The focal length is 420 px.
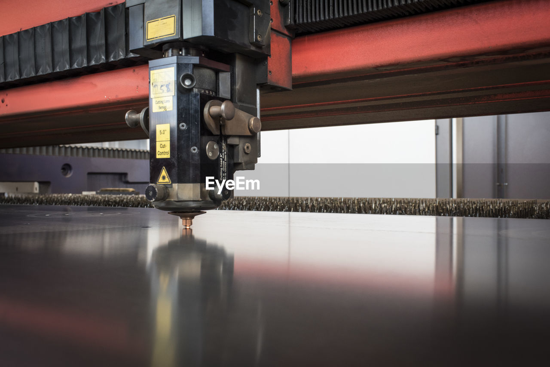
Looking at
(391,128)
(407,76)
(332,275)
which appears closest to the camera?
(332,275)

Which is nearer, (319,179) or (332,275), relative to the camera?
(332,275)

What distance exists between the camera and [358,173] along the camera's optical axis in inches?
121

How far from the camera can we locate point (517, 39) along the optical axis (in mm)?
812

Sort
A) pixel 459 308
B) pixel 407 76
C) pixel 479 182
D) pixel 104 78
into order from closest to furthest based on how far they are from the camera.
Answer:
pixel 459 308 < pixel 407 76 < pixel 104 78 < pixel 479 182

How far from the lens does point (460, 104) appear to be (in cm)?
151

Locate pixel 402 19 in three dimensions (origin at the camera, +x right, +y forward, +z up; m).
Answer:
(0.29, 0.93, 0.37)

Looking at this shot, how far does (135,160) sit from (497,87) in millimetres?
4773

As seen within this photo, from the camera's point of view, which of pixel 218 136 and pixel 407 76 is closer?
pixel 218 136

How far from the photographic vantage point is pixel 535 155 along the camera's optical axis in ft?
11.4

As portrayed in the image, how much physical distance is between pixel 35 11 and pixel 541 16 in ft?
5.20

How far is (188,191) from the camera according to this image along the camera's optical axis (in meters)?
0.68

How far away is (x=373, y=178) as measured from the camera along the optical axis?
3.03 meters

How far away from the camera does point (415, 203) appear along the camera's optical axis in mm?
1641

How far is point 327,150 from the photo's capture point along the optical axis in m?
3.20

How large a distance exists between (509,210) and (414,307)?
1332 millimetres

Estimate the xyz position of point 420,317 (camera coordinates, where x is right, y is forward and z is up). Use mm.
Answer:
(113, 323, -104)

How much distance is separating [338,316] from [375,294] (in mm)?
79

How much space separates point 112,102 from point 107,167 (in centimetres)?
386

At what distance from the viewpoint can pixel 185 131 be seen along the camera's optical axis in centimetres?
68

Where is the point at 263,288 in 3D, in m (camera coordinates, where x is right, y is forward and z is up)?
(-0.01, 0.42, -0.10)

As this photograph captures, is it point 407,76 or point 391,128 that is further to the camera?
point 391,128

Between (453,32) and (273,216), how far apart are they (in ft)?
2.63
